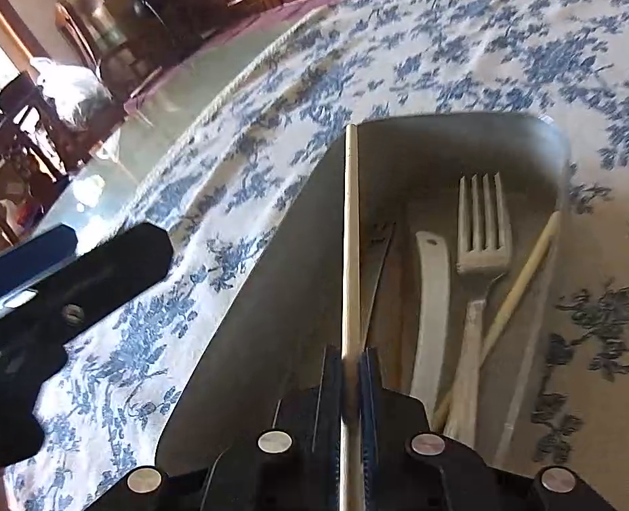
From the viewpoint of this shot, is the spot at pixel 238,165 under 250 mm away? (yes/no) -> no
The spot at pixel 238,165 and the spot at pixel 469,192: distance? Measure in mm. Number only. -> 237
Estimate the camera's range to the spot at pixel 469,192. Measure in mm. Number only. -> 204
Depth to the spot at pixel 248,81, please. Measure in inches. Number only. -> 21.0
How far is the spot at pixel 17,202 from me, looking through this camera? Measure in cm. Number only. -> 120.5
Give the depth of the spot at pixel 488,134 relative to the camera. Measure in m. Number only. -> 0.185
